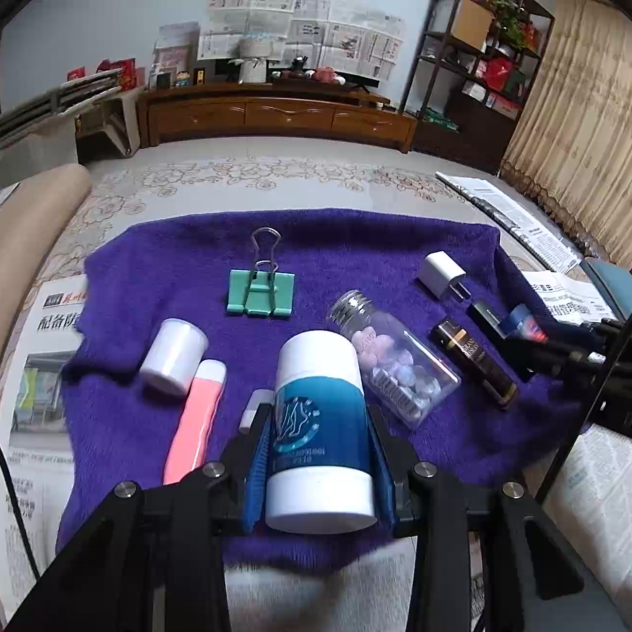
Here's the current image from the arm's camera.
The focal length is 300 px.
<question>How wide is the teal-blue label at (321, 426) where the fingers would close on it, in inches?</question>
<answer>Somewhere near 1.3 in.</answer>
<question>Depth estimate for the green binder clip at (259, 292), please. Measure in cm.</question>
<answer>18.5 cm from the camera.</answer>
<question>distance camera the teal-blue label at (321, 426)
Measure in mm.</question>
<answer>I'd say 91 mm.</answer>
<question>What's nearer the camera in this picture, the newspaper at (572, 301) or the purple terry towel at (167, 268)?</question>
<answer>That's the purple terry towel.</answer>
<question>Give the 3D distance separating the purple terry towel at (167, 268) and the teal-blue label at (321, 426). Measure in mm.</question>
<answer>About 163 mm, straight-line.</answer>
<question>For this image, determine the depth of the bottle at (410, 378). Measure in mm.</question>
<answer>Around 155 mm.</answer>
